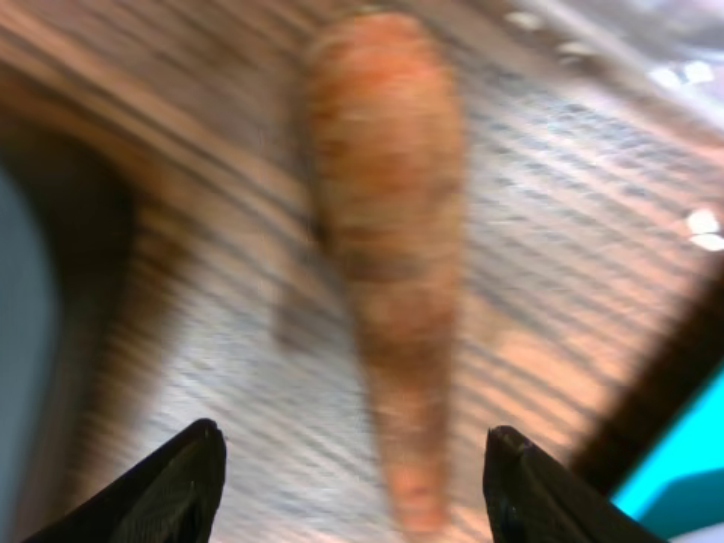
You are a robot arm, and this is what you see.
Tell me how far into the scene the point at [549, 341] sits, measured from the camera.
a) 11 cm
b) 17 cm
a)
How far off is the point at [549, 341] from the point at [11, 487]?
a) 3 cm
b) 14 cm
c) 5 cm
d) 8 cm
b)
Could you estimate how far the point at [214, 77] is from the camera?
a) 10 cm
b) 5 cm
a)
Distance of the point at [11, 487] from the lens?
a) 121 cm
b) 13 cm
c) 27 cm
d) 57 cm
b)
